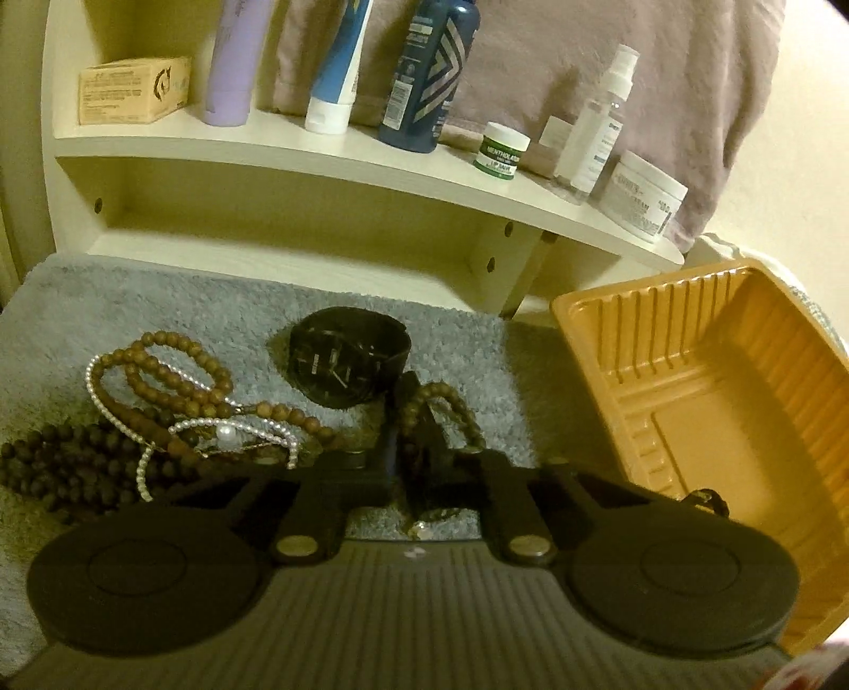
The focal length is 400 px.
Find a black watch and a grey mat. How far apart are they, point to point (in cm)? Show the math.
Black watch: at (347, 361), depth ~ 18.5 cm
Grey mat: at (132, 303), depth ~ 19.6 cm
Gap across the image ~ 14.3 cm
Depth gap = 19.6 - 18.5 = 1.1 cm
Total distance = sqrt(gap across the image**2 + depth gap**2) = sqrt(14.3**2 + 1.1**2) = 14.3 cm
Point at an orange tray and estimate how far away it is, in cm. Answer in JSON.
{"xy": [705, 393], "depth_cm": 24.5}
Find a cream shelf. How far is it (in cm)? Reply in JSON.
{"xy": [329, 154], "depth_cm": 19.2}
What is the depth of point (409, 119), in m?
0.220
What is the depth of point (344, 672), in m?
0.034
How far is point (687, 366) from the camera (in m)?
0.267
